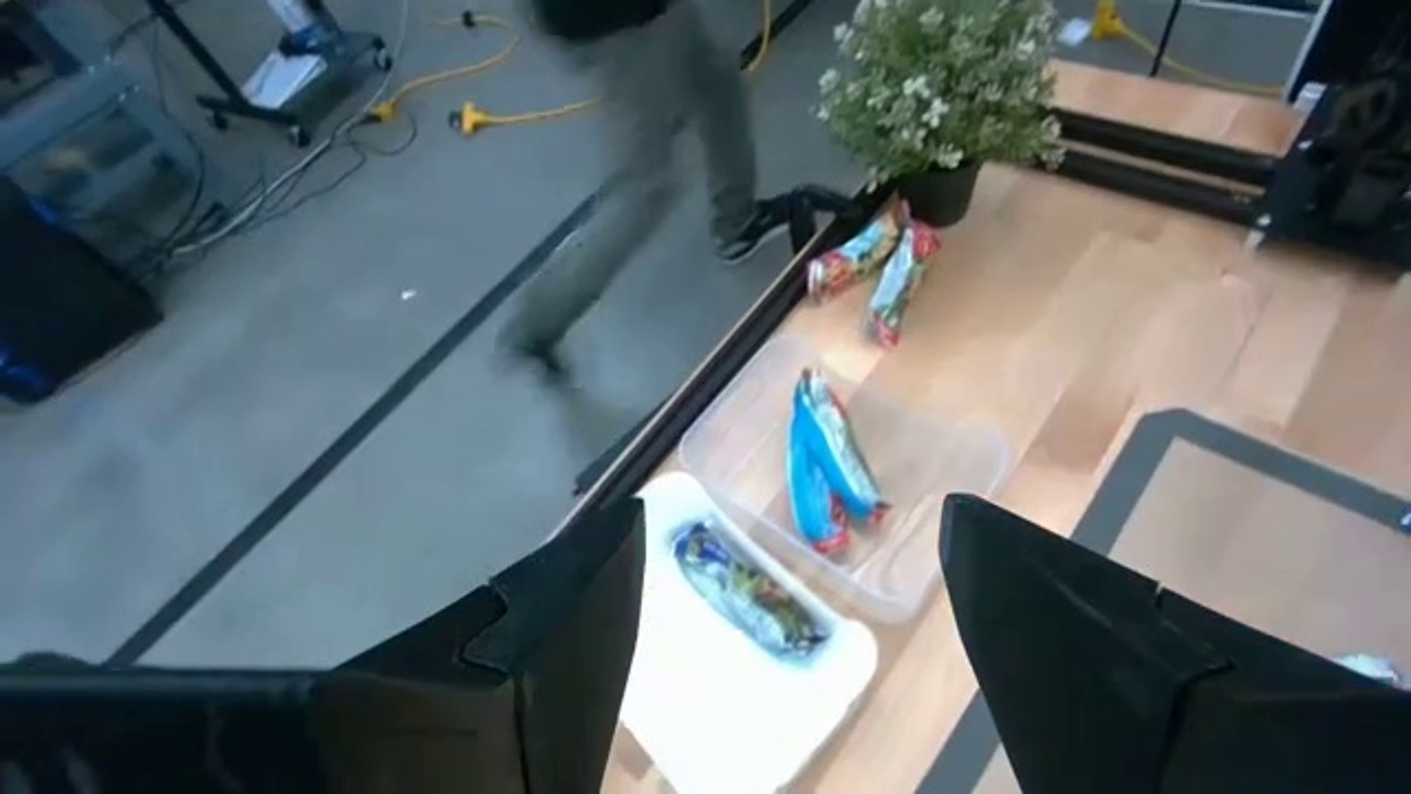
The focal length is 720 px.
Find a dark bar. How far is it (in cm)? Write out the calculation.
Pixel: (750, 594)
Edges: (678, 537), (812, 651)
Span in the image = sqrt((812 - 678)^2 + (651 - 537)^2) = 176 px
Real span ≈ 12.6 cm
Depth = focal length * real span / span in the image = 720 * 12.6 / 176 = 51.5 cm
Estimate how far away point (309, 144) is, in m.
2.816
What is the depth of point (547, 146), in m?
2.467
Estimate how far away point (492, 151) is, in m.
2.526
